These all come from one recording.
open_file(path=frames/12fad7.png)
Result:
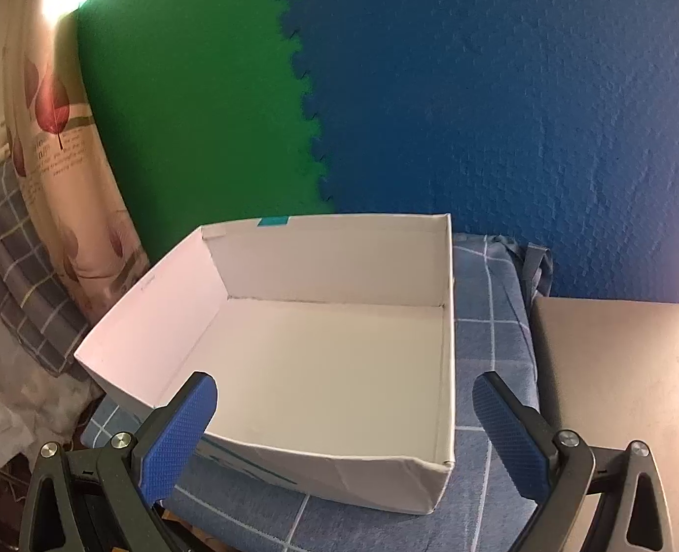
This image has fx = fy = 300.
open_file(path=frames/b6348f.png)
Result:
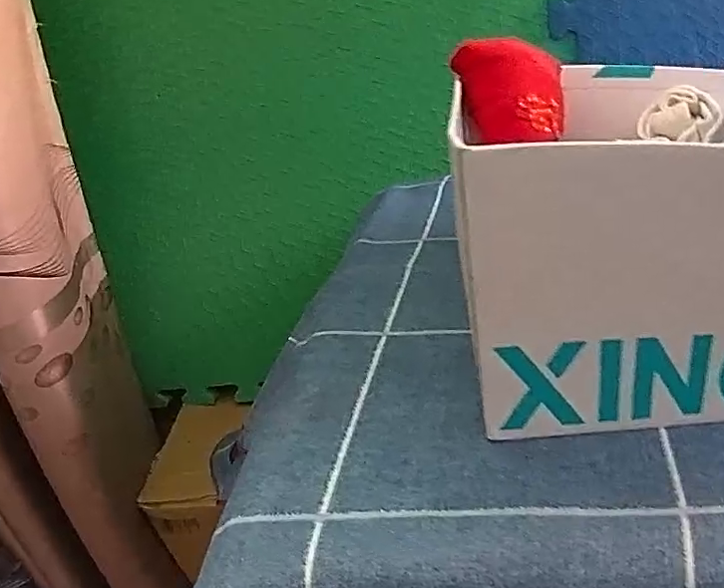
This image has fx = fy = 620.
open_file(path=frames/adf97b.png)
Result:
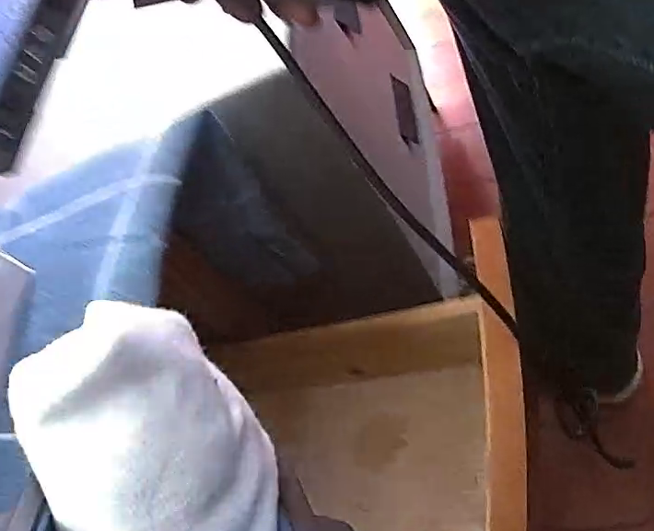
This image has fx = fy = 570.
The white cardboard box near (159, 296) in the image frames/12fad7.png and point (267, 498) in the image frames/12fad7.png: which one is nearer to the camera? Point (267, 498) in the image frames/12fad7.png.
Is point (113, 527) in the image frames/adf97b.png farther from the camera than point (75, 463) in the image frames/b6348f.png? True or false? False.
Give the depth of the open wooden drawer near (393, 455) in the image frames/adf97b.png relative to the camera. 14.6 inches.
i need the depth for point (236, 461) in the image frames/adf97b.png 3.7 inches.
